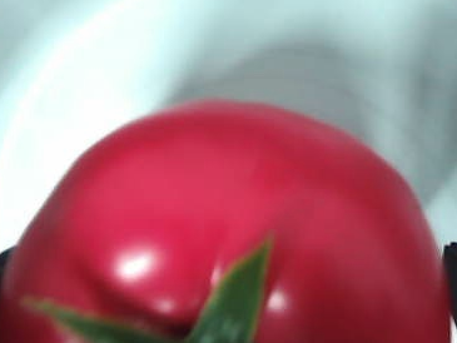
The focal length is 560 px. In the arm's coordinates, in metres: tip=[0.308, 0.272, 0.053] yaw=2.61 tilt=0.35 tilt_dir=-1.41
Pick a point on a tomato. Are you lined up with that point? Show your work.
Tomato: pixel (200, 185)
Where the gripper would land: (238, 263)
Gap right in the picture ≈ 0.004 m
Gap up in the picture ≈ 0.025 m
Picture right, in the arm's axes = (cos(yaw), sin(yaw)) = (cos(2.61), sin(2.61)) = (-0.862, 0.507)
Picture up, in the arm's axes = (-sin(yaw), cos(yaw)) = (-0.507, -0.862)
Move = gap right * picture right + gap up * picture up = 0.004 * (-0.862, 0.507) + 0.025 * (-0.507, -0.862) = (-0.016, -0.020) m
New position = tip + move = (0.308, 0.272) + (-0.016, -0.020) = (0.292, 0.252) m
Distance to move = sqrt((-0.016)^2 + (-0.020)^2) = 0.026 m
Lined up (within 0.02 m)? 0.026 >= 0.02, so no
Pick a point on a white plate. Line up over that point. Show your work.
White plate: pixel (358, 6)
Where the gripper would land: (238, 263)
Gap right in the picture ≈ 0.023 m
Gap up in the picture ≈ 0.057 m
Picture right, in the arm's axes = (cos(yaw), sin(yaw)) = (cos(2.61), sin(2.61)) = (-0.862, 0.507)
Picture up, in the arm's axes = (-sin(yaw), cos(yaw)) = (-0.507, -0.862)
Move = gap right * picture right + gap up * picture up = 0.023 * (-0.862, 0.507) + 0.057 * (-0.507, -0.862) = (-0.049, -0.037) m
New position = tip + move = (0.308, 0.272) + (-0.049, -0.037) = (0.259, 0.235) m
Distance to move = sqrt((-0.049)^2 + (-0.037)^2) = 0.061 m
Lined up already (within 0.02 m)? 0.061 >= 0.02, so no
